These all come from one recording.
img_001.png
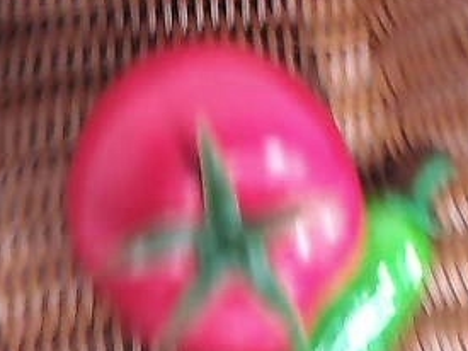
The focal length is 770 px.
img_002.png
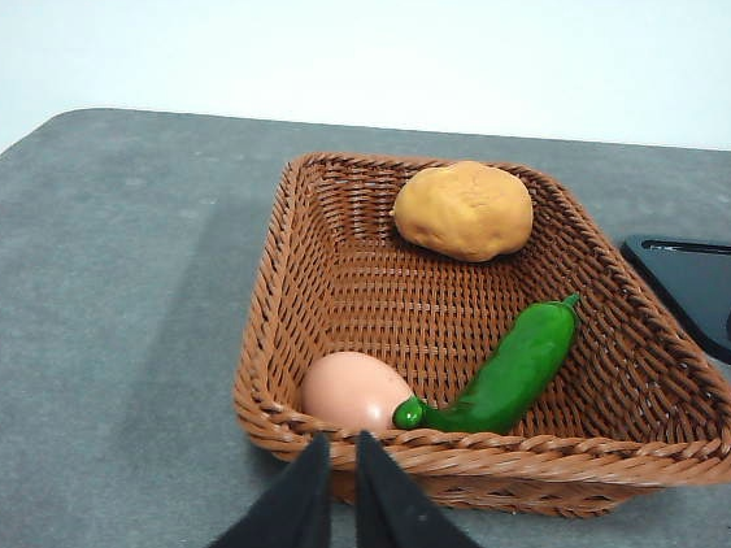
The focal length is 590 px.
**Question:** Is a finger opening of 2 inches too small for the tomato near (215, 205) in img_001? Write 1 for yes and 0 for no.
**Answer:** 1

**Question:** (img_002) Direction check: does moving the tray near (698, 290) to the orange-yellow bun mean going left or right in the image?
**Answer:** left

